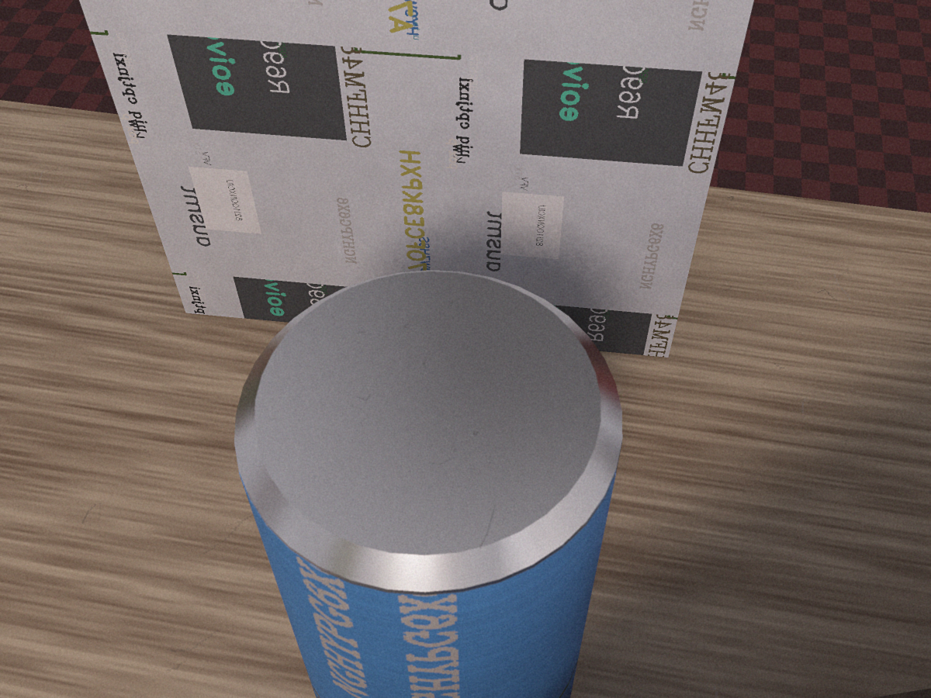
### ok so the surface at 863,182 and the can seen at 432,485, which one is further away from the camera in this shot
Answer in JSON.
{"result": "surface at 863,182"}

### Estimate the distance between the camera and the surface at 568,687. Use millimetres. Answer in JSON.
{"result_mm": 233}

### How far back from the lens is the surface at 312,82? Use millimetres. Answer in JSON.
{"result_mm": 264}

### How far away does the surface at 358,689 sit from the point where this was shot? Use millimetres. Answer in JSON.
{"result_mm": 197}

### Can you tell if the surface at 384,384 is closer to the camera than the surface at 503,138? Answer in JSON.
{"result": true}

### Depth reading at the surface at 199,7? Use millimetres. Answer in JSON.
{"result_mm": 250}

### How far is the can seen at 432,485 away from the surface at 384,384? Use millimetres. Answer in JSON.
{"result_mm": 22}

